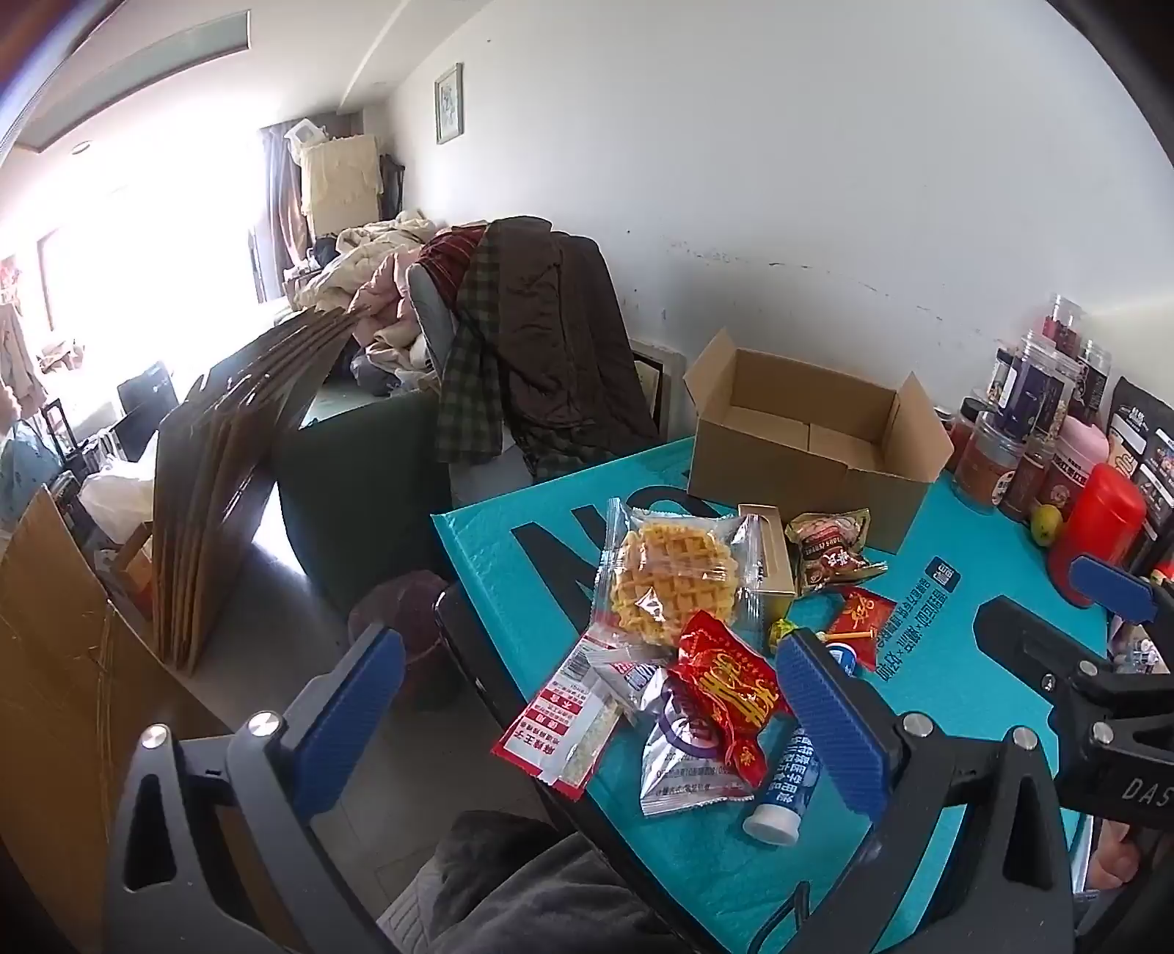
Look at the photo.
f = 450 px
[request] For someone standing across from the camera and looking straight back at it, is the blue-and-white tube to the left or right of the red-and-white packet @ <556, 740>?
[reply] left
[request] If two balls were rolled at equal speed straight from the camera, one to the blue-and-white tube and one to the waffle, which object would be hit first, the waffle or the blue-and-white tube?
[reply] the blue-and-white tube
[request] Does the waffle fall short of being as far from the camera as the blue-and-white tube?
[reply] no
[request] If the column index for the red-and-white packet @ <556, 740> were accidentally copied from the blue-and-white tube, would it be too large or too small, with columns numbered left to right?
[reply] too large
